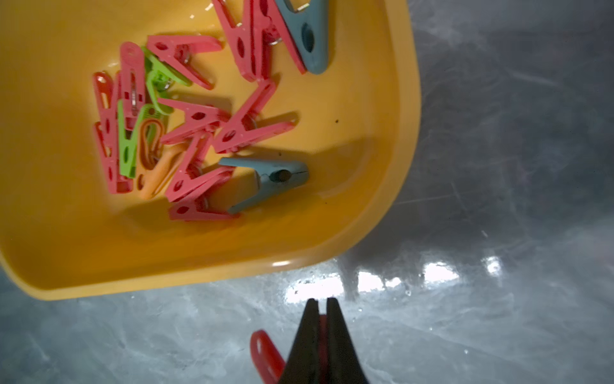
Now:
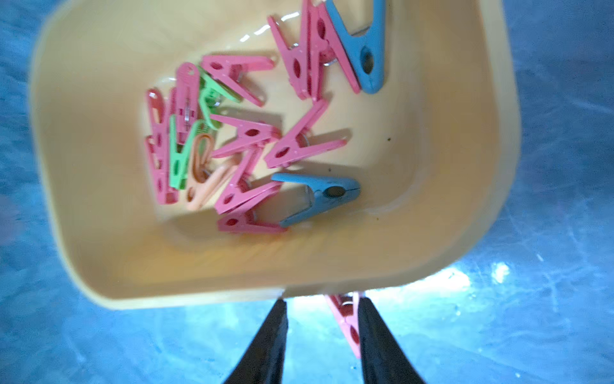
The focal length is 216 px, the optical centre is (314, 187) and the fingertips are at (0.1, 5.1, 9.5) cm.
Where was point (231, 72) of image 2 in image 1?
[177, 53]
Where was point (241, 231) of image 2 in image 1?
[192, 218]
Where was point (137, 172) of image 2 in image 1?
[87, 161]
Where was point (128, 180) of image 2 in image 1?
[75, 170]
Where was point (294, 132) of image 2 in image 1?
[240, 115]
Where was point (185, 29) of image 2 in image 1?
[130, 9]
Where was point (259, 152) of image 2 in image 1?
[209, 137]
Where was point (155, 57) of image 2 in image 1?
[101, 38]
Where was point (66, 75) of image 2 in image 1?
out of view
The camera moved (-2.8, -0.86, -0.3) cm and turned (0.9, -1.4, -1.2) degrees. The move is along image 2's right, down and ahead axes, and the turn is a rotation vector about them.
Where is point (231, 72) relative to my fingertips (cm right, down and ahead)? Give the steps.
In image 1: (177, 53)
Lens distortion: small
Without the rotation = (177, 53) rotated by (-0.9, 1.4, 1.2) degrees = (188, 57)
Parallax in x = 188 - 231 = -43 px
Pixels from centre = 188 - 314 = -126 px
Depth = (focal length * move right - pixels from centre * move ahead) / parallax = (216 * (-2.8) - (-126) * (-0.3)) / (-43) = (-604.8 - 37.8) / (-43) = -642.6 / (-43) = 14.9 cm
Right of the camera ≈ -5.8 cm
Down from the camera ≈ -7.5 cm
From the fingertips = (right, down, depth) - fingertips = (-5.8, -7.5, 14.9) - (0.1, 5.1, 9.5) = (-5.9, -12.6, 5.4) cm
If I closed now, would that point be between the fingertips? no
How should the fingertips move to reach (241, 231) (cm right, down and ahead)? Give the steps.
In image 1: (192, 218)
Lens distortion: small
Without the rotation = (192, 218) rotated by (-0.9, 1.4, 1.2) degrees = (198, 219)
Parallax in x = 198 - 241 = -43 px
Pixels from centre = 198 - 314 = -116 px
Depth = (focal length * move right - pixels from centre * move ahead) / parallax = (216 * (-2.8) - (-116) * (-0.3)) / (-43) = (-604.8 - 34.8) / (-43) = -639.6 / (-43) = 14.9 cm
Right of the camera ≈ -5.1 cm
Down from the camera ≈ 2.8 cm
From the fingertips = (right, down, depth) - fingertips = (-5.1, 2.8, 14.9) - (0.1, 5.1, 9.5) = (-5.2, -2.3, 5.4) cm
If I closed now, would that point be between the fingertips? no
